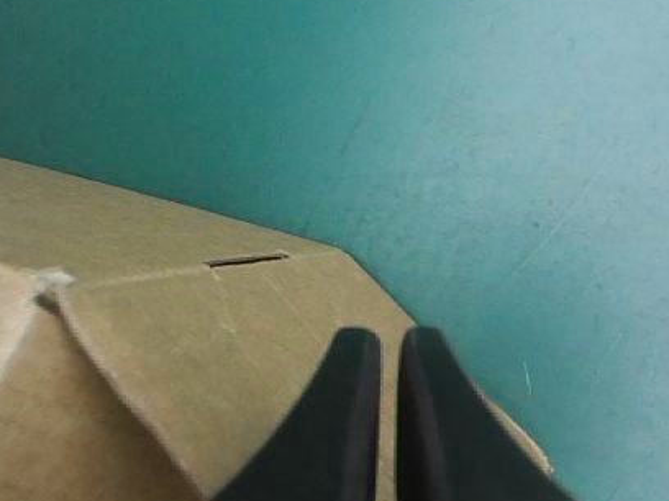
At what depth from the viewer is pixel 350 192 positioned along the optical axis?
1.034ft

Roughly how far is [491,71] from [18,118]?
19.8 cm

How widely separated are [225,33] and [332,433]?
26.7 centimetres

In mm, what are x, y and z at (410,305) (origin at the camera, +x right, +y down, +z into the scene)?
(29, 21, 308)

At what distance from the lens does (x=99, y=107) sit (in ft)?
1.115

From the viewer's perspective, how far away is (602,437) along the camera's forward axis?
0.291m

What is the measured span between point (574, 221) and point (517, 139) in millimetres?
37

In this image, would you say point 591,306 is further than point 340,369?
Yes

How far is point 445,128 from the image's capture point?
1.009 feet

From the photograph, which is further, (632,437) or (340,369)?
(632,437)

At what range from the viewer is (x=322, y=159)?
31.8 cm

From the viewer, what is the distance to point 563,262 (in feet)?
0.970

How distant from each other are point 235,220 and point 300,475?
0.237 metres

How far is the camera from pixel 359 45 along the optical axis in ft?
1.038

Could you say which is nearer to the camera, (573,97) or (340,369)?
(340,369)

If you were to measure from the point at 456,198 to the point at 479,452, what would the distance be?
0.225 meters

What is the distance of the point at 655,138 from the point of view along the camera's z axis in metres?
0.290

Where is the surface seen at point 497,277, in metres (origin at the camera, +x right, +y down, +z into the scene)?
(0.061, 0.010, 0.301)

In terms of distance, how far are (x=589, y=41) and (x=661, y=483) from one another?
0.527ft

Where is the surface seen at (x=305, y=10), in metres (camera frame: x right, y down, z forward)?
(-0.012, -0.097, 0.322)

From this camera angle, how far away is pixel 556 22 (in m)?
0.299
